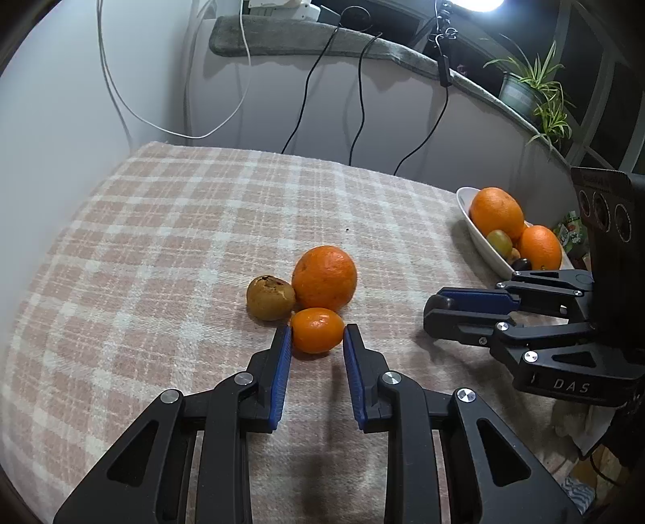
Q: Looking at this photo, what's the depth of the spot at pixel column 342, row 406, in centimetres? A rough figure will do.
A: 11 centimetres
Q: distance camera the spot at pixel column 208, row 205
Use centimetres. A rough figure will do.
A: 19 centimetres
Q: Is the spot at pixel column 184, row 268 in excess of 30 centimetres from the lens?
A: no
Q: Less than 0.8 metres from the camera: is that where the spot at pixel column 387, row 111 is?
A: yes
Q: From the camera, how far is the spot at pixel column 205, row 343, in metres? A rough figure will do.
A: 0.12 metres
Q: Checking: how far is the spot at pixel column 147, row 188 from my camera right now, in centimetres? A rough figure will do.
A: 19 centimetres
